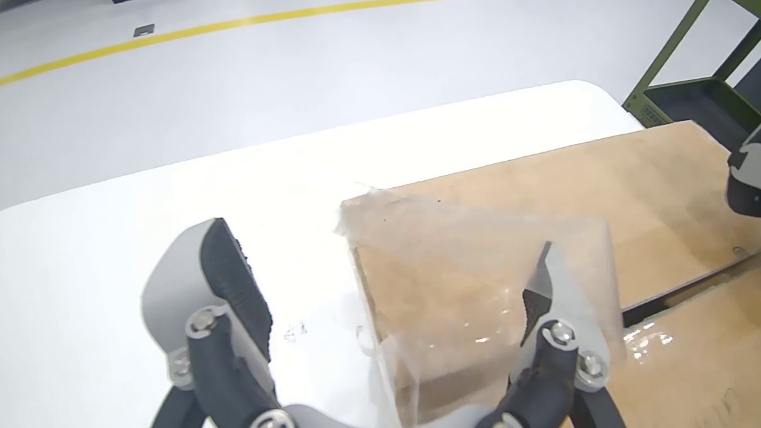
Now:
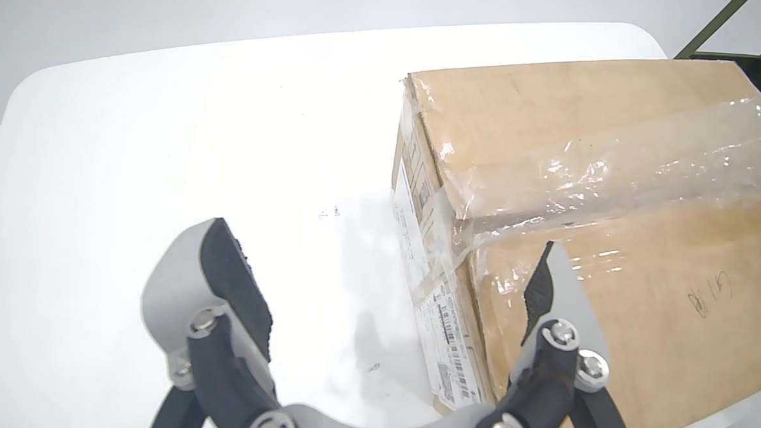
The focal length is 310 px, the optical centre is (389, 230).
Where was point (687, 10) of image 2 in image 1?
[633, 45]
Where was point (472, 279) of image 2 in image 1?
out of view
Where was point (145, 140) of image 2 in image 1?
[101, 273]
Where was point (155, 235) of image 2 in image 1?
[110, 381]
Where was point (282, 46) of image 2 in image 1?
[240, 158]
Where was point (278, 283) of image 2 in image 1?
hidden
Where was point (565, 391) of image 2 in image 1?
on the gripper
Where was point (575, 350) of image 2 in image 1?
on the gripper
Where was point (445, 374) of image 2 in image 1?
out of view
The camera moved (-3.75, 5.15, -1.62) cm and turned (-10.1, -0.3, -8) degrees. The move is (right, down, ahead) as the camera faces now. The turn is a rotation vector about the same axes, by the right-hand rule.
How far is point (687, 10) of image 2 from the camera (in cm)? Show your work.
Same point in image 1: (633, 45)
Lens distortion: too large to triangulate
Depth ≈ 162.1 cm
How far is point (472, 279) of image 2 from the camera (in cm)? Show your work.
Same point in image 1: out of view, so can't triangulate
Depth ≈ 16.6 cm
